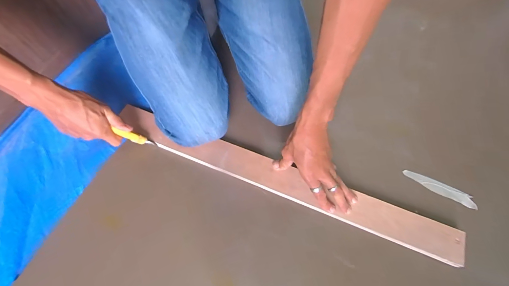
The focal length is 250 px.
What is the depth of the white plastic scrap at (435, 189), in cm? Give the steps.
Endpoints: (402, 171), (477, 205)
True size ≈ 15.4 cm
Apparent size = √((477 - 402)² + (205 - 171)²) = 82 px
Depth = focal length × true size / apparent size = 250 × 15.4 / 82 = 47.0 cm
